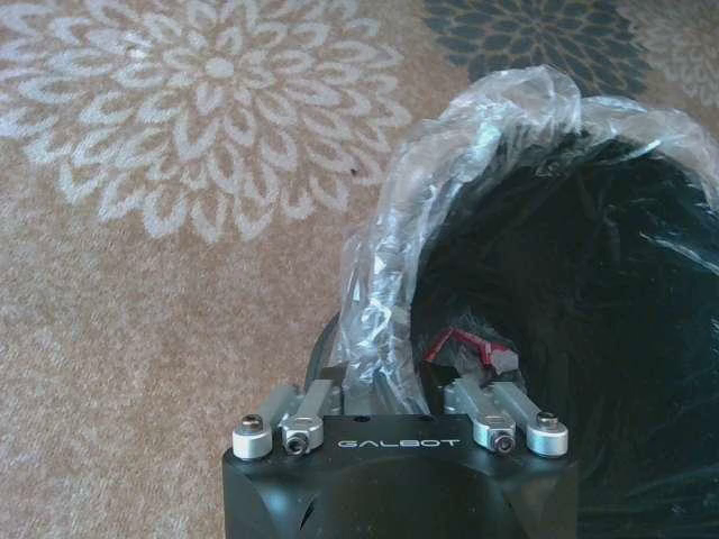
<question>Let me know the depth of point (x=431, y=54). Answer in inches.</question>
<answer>roughly 23.5 inches</answer>
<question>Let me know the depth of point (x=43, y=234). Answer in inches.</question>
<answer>roughly 15.8 inches</answer>
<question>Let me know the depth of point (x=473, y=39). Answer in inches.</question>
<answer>roughly 24.7 inches</answer>
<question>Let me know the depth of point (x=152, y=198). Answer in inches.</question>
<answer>roughly 17.2 inches</answer>
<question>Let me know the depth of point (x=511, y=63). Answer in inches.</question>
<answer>roughly 25.2 inches</answer>
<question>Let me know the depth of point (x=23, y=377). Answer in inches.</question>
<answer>roughly 14.1 inches</answer>
